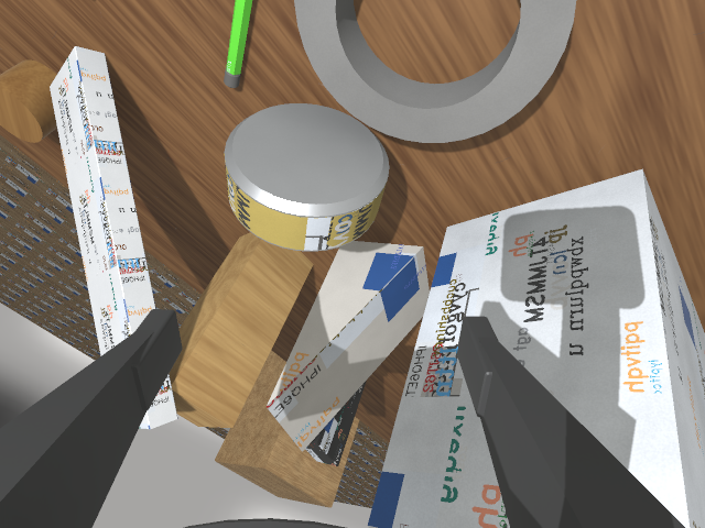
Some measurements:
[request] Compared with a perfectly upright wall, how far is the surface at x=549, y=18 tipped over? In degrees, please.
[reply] 90
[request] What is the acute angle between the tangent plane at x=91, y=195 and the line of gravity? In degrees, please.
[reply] 47
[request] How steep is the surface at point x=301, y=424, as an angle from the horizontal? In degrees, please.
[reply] 66
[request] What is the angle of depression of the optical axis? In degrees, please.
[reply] 37
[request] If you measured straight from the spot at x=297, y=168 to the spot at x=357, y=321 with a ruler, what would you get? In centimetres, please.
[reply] 11.8
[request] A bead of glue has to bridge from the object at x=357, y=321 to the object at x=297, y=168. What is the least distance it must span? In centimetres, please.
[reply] 6.4
